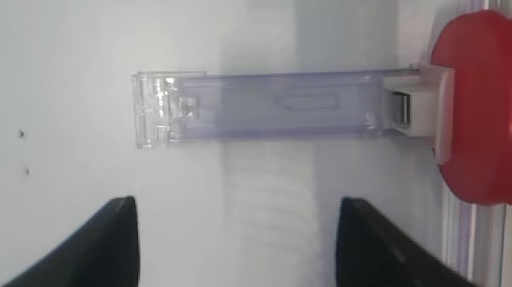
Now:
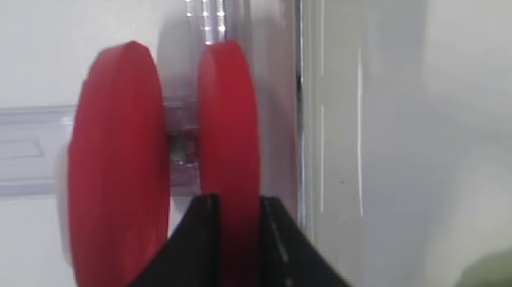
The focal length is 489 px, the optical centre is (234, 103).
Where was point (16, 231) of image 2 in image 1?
[310, 164]
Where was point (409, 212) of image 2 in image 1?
out of view
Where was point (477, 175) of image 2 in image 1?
out of view
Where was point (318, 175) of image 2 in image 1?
out of view
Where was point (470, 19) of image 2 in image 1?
out of view
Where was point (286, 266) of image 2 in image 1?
on the gripper
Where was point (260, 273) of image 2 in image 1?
on the gripper
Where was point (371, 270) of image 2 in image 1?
out of view
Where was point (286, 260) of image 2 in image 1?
on the gripper
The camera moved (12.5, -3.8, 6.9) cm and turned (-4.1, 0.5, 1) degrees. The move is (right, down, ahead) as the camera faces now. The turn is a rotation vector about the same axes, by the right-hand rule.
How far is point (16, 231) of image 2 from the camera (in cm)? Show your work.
In image 1: (310, 164)
Lens distortion: small
With the camera's turn undone = (310, 164) rotated by (4.1, -0.5, -1) degrees = (306, 127)
Parallax in x = 306 - 16 = 290 px
Pixels from centre = 306 - 234 = 72 px
Depth = (focal length * move right - pixels from centre * move ahead) / parallax = (489 * 12.5 - 72 * 6.9) / 290 = (6112.5 - 496.8) / 290 = 5615.7 / 290 = 19.4 cm
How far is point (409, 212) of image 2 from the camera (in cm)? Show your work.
In image 1: out of view, so can't triangulate
Depth by eye ~ 19.1 cm
